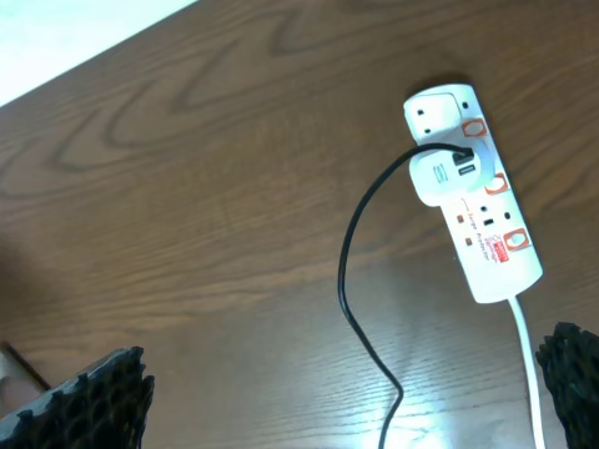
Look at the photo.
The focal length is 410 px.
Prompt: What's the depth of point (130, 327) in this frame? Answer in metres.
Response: around 0.519m

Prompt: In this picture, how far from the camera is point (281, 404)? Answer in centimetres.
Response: around 45.4cm

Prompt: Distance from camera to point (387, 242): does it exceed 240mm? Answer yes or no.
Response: yes

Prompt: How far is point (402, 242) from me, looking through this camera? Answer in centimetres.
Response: around 40.6cm

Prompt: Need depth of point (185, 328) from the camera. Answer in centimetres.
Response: around 49.3cm

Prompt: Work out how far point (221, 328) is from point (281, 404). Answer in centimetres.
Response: around 10.9cm

